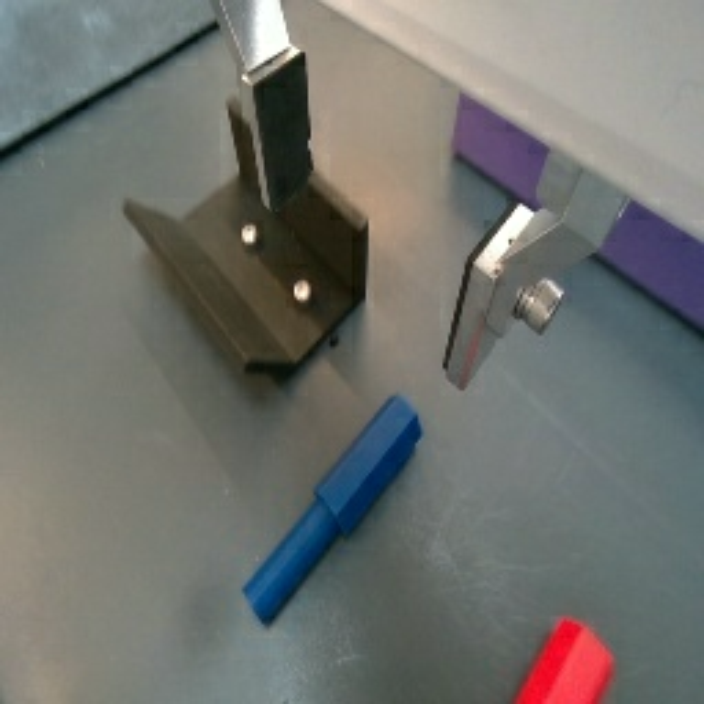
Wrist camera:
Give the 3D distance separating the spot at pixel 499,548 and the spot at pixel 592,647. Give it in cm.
About 4.7 cm
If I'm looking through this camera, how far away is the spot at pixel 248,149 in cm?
About 27.9 cm
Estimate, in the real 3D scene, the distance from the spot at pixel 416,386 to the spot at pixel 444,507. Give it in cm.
About 5.2 cm
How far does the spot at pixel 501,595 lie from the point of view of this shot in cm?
About 19.4 cm
